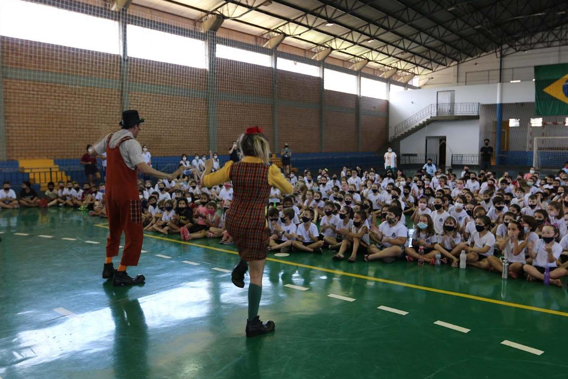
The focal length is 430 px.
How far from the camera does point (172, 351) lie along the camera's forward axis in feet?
13.4

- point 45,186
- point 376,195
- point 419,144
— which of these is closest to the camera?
point 376,195

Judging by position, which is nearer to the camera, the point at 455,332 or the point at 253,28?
the point at 455,332

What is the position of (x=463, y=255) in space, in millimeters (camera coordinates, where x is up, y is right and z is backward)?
(-1131, 3064, -7412)

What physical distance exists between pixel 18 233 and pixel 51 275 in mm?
4252

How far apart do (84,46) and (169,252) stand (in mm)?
13151

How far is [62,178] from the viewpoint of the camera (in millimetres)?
17059

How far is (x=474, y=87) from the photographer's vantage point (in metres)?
36.2

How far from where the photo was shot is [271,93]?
26.7 meters

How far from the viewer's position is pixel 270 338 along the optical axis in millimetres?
4404

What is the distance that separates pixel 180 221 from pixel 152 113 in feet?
38.1

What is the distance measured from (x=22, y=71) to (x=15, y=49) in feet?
2.58

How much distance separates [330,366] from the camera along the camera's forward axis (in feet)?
12.5

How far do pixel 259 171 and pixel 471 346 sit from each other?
2.73m

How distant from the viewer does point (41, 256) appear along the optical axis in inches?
307

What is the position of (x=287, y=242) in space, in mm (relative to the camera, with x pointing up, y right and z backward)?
(-1064, 77, -8586)

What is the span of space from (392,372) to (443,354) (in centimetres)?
67

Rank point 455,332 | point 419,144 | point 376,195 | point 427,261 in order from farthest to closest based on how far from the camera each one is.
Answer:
point 419,144, point 376,195, point 427,261, point 455,332

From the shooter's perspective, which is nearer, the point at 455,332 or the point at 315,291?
the point at 455,332

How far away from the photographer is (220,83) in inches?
915

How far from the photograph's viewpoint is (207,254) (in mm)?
8273

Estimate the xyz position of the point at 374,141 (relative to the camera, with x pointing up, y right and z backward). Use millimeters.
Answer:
(4261, 7989, -38121)
